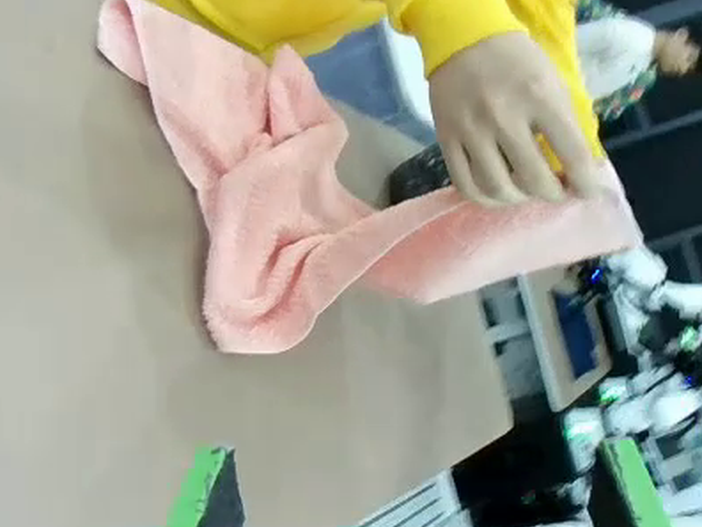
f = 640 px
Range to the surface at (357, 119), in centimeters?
Looks like 101.9 centimeters.

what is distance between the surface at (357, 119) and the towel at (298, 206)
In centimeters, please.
Just about 31.8 centimeters.

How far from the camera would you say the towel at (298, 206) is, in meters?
It's 0.756 meters away.

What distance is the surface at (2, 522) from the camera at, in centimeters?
36.4 centimeters from the camera.

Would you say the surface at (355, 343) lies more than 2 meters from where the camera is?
No.

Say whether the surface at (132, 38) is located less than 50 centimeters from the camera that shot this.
No.

